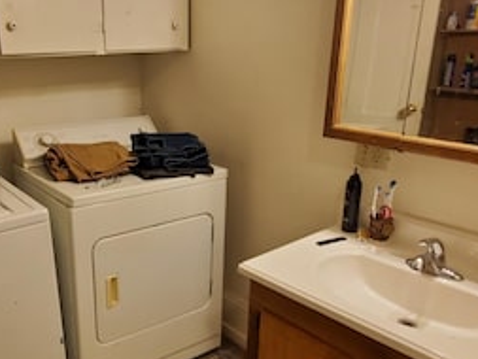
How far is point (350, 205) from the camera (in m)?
1.701
